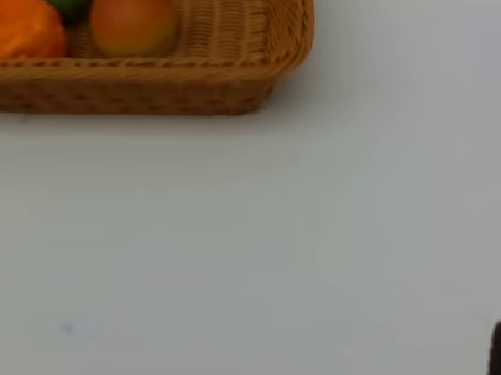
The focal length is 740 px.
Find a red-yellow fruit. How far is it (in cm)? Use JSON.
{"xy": [132, 14], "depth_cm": 55.4}
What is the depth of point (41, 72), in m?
0.498
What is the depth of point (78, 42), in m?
0.607
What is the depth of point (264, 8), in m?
0.625
